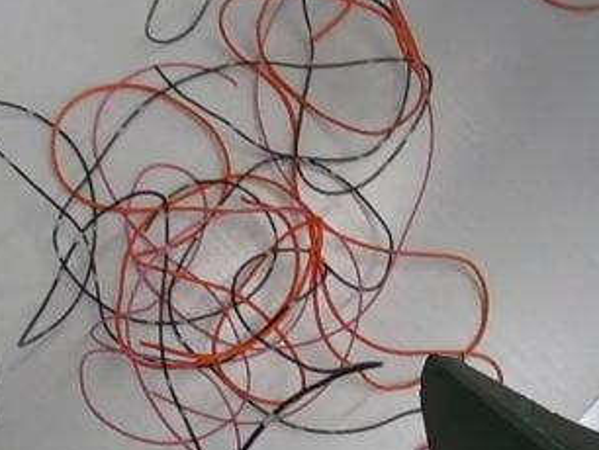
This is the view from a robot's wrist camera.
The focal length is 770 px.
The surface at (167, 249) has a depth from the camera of 32.0 cm.
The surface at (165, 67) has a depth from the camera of 33.5 cm.
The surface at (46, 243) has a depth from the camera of 31.1 cm.
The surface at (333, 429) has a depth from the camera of 32.0 cm.
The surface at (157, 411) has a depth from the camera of 30.7 cm.
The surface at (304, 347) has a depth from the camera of 32.3 cm.
